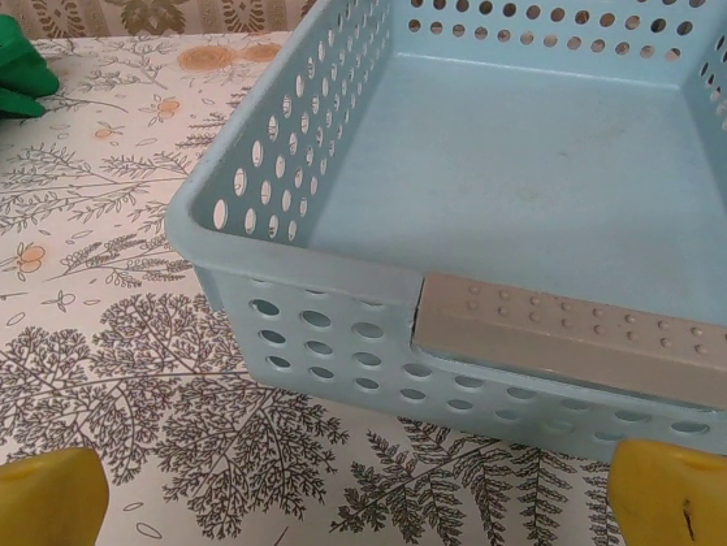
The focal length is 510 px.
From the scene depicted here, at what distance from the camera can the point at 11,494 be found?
7.1 centimetres

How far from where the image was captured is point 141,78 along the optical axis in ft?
1.095

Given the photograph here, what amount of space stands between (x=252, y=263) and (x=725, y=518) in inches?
3.65

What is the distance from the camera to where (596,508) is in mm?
158

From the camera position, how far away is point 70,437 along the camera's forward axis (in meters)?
0.169

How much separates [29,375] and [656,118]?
0.347 meters

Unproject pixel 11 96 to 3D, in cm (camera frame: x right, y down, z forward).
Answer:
(-19.7, -9.9, 27.7)

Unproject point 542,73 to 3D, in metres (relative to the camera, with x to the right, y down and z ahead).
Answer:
(0.118, -0.131, 0.335)

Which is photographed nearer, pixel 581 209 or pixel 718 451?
pixel 718 451

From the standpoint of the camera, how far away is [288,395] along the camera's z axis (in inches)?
7.16

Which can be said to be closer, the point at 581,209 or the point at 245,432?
the point at 245,432

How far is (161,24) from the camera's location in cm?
39.7

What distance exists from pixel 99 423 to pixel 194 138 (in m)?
0.174

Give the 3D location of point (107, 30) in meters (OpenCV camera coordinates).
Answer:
(-0.203, -0.193, 0.396)

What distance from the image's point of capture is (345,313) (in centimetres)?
13.1

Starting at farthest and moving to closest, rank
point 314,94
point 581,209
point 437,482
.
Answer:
point 581,209 > point 314,94 > point 437,482

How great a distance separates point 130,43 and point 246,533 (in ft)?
1.173

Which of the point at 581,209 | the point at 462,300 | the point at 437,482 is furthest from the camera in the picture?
the point at 581,209

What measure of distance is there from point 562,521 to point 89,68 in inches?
14.95

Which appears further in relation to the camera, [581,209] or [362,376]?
[581,209]

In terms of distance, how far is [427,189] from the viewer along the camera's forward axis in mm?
257

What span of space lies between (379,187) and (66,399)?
0.165m

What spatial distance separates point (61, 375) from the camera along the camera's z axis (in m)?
0.185
